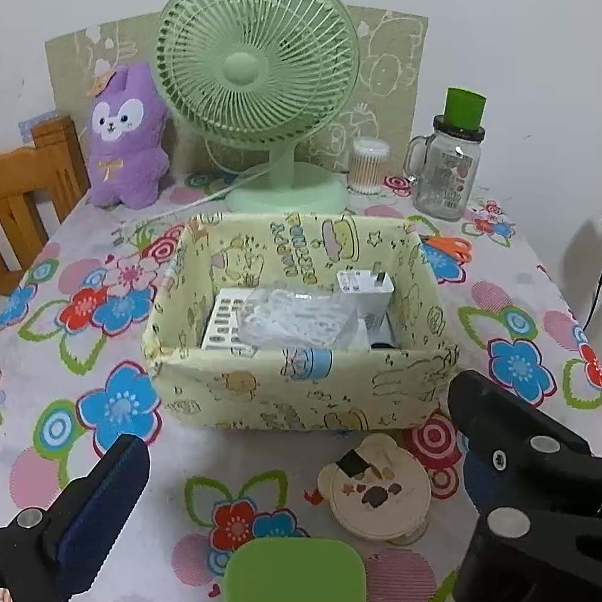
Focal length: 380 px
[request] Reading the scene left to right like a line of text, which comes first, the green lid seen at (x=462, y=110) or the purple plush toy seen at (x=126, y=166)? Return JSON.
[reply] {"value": "the purple plush toy"}
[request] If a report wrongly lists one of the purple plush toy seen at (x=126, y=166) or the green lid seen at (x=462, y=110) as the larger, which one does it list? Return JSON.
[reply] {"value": "the green lid"}
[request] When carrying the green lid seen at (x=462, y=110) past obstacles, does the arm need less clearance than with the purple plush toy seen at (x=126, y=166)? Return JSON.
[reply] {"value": "yes"}
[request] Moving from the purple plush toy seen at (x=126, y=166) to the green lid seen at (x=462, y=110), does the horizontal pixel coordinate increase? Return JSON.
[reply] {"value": "yes"}
